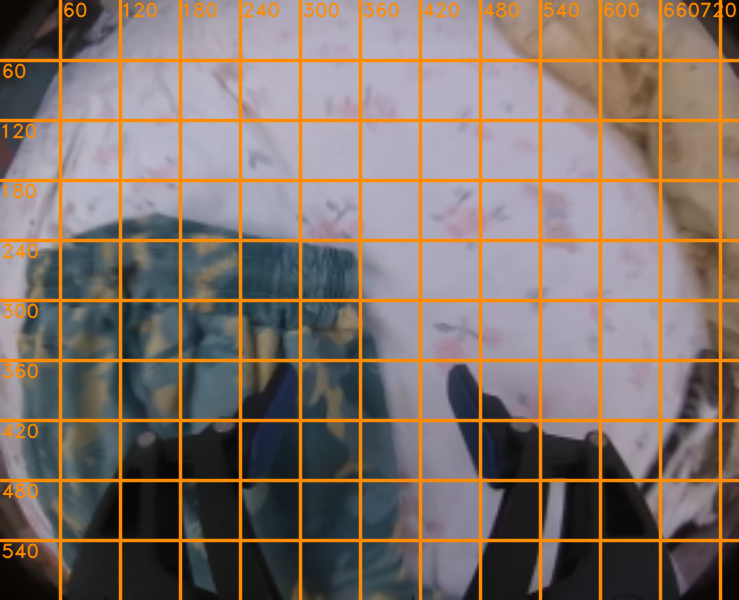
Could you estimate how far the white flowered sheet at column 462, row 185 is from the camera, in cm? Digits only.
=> 18.1
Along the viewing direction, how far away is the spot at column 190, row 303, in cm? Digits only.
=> 12.5
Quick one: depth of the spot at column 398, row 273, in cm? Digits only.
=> 16.3
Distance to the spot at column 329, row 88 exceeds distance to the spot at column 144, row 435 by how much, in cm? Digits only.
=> 13.2
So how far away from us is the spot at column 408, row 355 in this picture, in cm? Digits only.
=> 15.4
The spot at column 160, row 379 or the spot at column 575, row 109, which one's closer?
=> spot at column 160, row 379
